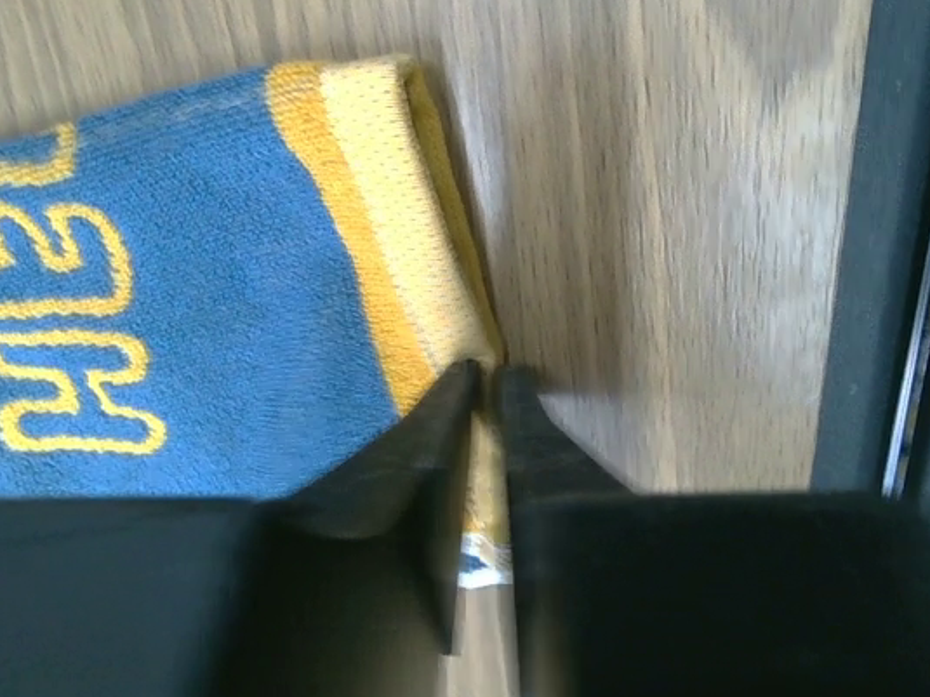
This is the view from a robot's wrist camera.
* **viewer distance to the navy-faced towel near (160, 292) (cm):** 15
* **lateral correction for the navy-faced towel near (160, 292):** left
